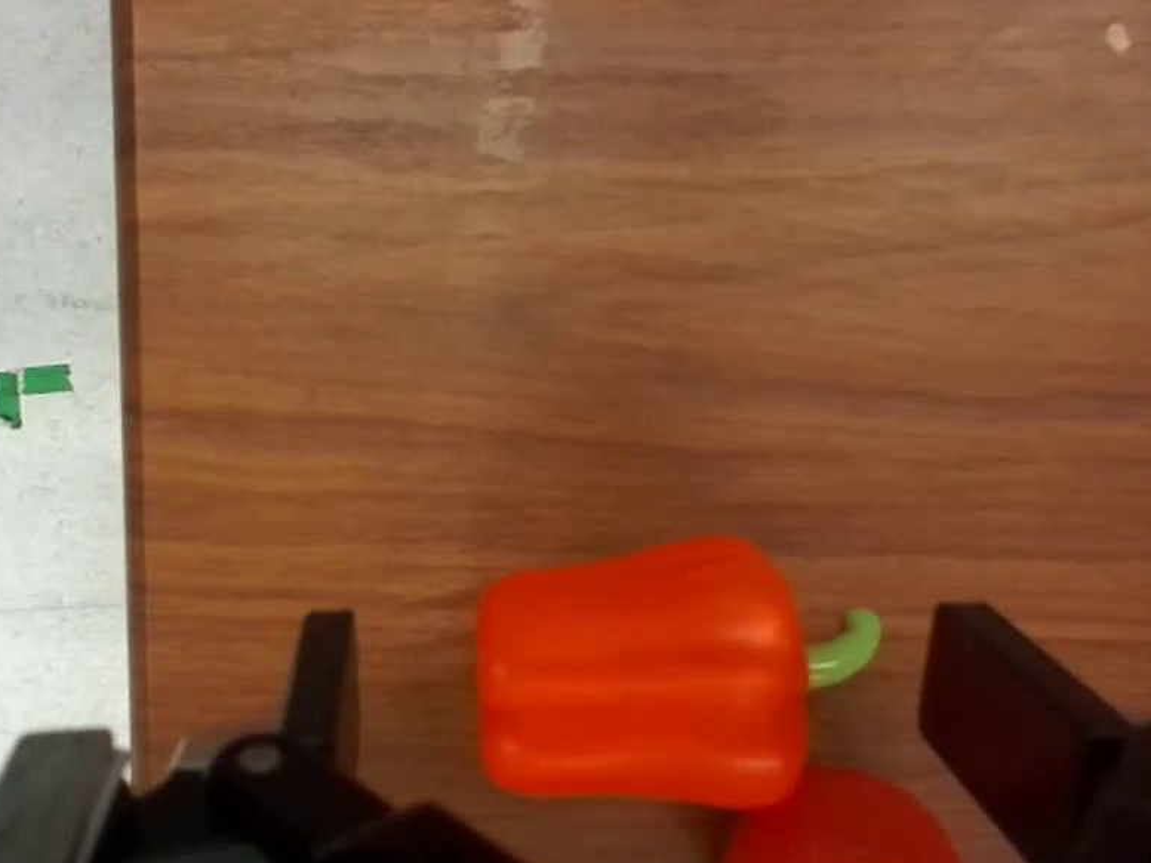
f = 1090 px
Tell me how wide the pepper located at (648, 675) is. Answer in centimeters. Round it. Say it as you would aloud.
Four centimetres.
